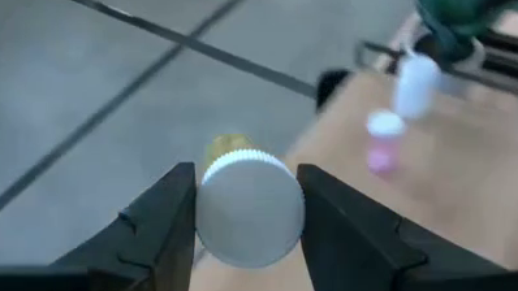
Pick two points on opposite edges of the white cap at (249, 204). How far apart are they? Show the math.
Actual size ≈ 2.7 cm
Opposite edges: (249, 150), (249, 266)
Apparent size = 266 - 150 = 116 px
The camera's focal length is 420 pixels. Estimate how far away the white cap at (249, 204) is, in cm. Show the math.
Depth = focal length · actual size / apparent size = 420 · 2.7 / 116 = 9.8 cm
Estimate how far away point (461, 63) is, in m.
0.569
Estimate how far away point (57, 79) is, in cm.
220.9
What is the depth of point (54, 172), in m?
1.768
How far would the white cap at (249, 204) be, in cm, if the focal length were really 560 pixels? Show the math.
Depth = focal length · actual size / apparent size = 560 · 2.7 / 116 = 13.0 cm
